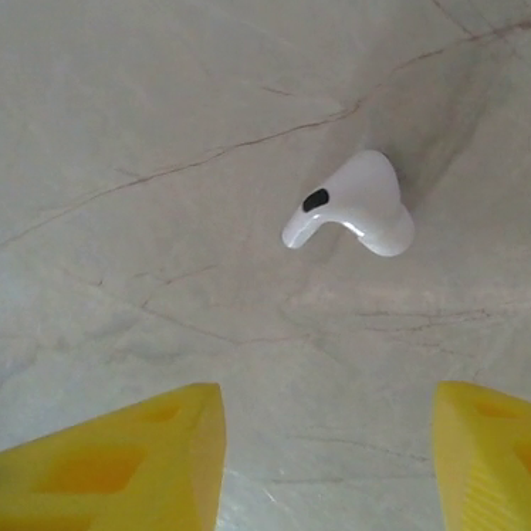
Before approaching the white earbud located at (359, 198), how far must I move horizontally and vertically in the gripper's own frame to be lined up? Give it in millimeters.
right by 7 mm, up by 24 mm

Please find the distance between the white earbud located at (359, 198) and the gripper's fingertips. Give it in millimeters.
41 mm

